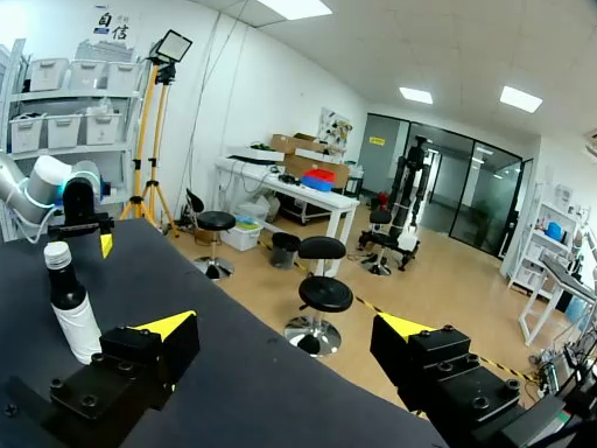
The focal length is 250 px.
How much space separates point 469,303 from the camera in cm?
227.5

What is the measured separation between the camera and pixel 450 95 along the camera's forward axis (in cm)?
329.4

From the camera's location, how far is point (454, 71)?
2389 mm

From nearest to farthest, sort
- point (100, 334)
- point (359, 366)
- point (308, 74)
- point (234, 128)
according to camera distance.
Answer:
1. point (100, 334)
2. point (359, 366)
3. point (234, 128)
4. point (308, 74)

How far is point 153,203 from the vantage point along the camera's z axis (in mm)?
2058

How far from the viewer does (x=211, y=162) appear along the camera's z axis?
286.7 cm

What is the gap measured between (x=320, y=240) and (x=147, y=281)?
3.783ft

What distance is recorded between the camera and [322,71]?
3.850 m

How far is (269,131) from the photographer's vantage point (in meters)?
3.460

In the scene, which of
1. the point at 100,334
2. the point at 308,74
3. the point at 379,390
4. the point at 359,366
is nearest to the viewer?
the point at 100,334

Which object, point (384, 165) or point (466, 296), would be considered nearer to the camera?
point (466, 296)

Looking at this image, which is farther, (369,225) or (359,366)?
(369,225)

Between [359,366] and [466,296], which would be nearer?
[359,366]

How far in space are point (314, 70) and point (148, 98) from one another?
10.400 feet

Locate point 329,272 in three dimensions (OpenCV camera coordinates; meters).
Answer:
(0.319, 0.495, 2.481)

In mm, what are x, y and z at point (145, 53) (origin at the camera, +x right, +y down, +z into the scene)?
(-1441, -1670, 1585)

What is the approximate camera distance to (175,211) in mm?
2705

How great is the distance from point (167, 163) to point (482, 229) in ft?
21.001

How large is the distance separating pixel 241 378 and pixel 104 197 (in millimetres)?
2091

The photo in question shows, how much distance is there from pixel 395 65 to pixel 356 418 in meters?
4.068

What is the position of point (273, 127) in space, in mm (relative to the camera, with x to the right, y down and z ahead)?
(-366, -1451, 3494)

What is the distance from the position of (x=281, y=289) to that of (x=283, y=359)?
1707 mm

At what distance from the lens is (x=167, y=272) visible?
55.4 cm
